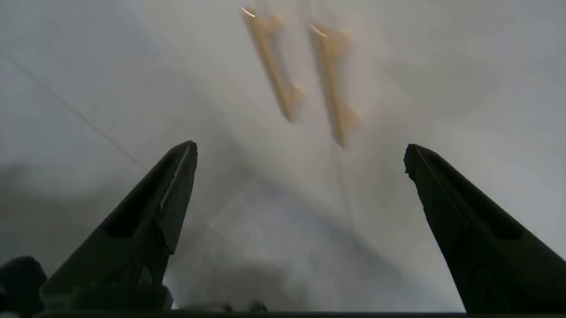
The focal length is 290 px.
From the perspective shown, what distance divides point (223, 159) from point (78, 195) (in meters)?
0.377

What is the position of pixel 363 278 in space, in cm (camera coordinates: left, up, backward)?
(-21.3, -31.4, -75.3)

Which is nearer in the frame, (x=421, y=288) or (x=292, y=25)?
(x=292, y=25)

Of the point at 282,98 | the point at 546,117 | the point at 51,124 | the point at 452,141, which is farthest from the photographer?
the point at 51,124

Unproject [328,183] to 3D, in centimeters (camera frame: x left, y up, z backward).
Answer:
(-9.0, -4.9, -56.2)

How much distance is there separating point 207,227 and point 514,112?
91.8cm

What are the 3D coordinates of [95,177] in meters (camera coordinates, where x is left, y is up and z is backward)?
(0.414, -0.042, -0.640)

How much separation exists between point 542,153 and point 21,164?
74.7 centimetres

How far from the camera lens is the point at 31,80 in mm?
488

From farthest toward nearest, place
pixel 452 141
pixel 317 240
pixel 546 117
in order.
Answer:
pixel 317 240, pixel 452 141, pixel 546 117

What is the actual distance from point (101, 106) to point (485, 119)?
2.084ft

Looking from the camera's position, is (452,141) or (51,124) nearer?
(452,141)

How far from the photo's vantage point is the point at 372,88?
282 millimetres

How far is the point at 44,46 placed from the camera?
0.477 meters

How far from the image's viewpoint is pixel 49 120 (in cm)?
53.1

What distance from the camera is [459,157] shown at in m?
0.270

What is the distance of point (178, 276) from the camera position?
0.919m

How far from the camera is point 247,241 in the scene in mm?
914

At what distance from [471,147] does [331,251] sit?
0.630 m

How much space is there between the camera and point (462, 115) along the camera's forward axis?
0.231m

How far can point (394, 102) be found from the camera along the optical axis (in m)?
0.274

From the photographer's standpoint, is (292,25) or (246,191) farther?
(246,191)

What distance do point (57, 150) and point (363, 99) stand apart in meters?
0.588
